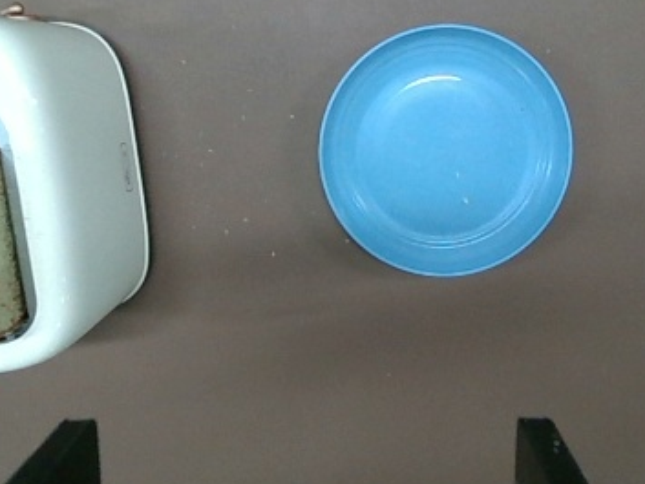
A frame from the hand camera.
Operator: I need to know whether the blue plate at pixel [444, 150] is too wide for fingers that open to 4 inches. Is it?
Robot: Yes.
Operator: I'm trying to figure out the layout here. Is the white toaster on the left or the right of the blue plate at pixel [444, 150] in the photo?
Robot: Left.
